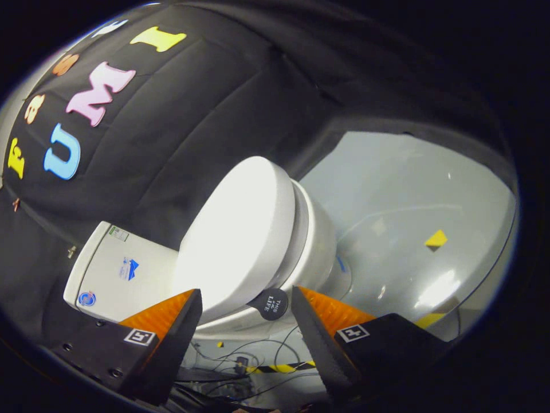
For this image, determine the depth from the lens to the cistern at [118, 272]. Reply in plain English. Somewhere near 35.0 cm.
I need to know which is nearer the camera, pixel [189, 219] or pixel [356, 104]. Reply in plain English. Pixel [356, 104] sits closer.
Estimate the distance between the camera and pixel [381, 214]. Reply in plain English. Roughly 42.2 cm from the viewpoint.
